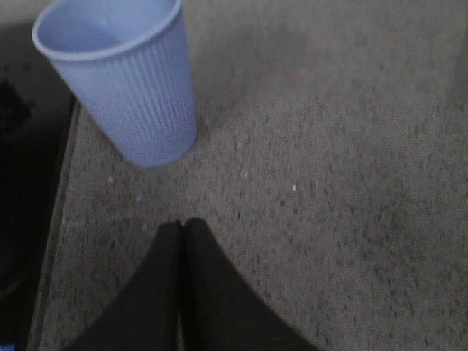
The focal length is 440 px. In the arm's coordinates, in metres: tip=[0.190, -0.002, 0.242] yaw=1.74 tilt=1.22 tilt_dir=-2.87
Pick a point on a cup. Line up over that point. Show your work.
Cup: pixel (125, 64)
Going straight down, the gripper lands: below the image
Error right in the image ≈ -0.030 m
Error up in the image ≈ 0.114 m
Image right, in the arm's axes = (cos(yaw), sin(yaw)) = (cos(1.74), sin(1.74)) = (-0.168, 0.986)
Image up, in the arm's axes = (-sin(yaw), cos(yaw)) = (-0.986, -0.168)
Move = error right × image right + error up × image up = -0.030 × (-0.168, 0.986) + 0.114 × (-0.986, -0.168) = (-0.107, -0.049) m
Target = tip + move = (0.190, -0.002) + (-0.107, -0.049) = (0.083, -0.051) m
Distance to move = √((-0.107)² + (-0.049)²) = 0.118 m
Lined up before the move (within 0.02 m)? 0.118 ≥ 0.02, so no
